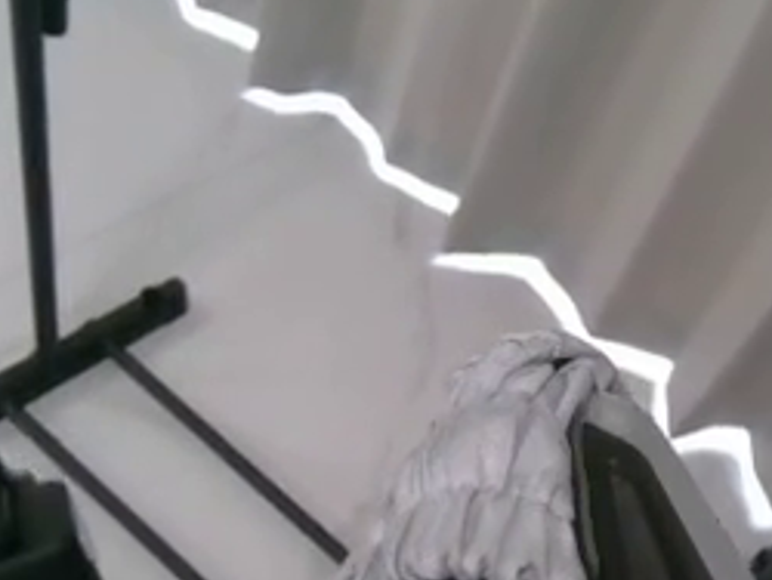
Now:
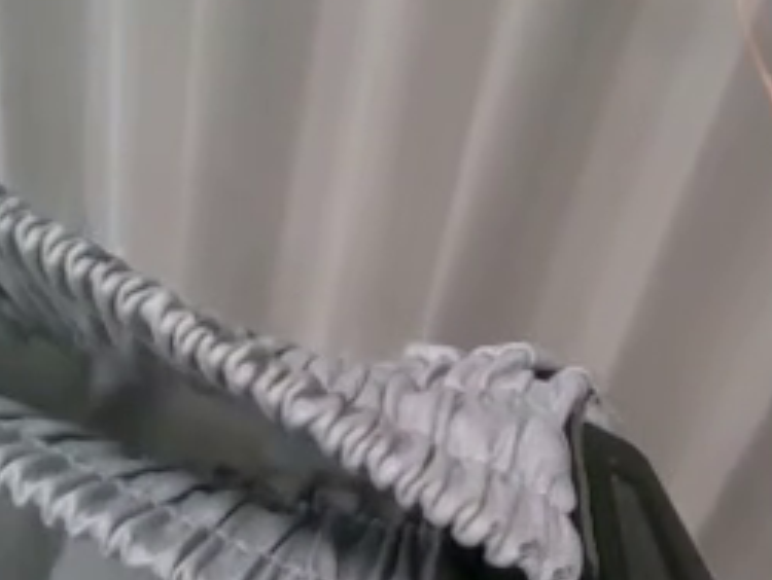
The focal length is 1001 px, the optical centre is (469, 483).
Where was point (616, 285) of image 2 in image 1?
[728, 32]
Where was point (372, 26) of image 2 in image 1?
out of view
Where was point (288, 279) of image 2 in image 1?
out of view
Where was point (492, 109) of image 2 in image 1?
out of view
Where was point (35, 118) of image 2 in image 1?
out of view
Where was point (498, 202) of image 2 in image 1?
out of view
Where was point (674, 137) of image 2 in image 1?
out of view
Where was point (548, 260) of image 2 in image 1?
out of view
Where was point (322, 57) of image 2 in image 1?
out of view
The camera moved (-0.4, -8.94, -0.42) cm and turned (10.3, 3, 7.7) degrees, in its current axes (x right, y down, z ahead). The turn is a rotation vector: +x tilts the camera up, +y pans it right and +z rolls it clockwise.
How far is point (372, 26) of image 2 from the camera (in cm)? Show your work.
Match in image 1: out of view, so can't triangulate
Estimated depth: about 118.6 cm
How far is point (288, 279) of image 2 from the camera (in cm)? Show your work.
Match in image 1: out of view, so can't triangulate
Estimated depth: about 147.6 cm
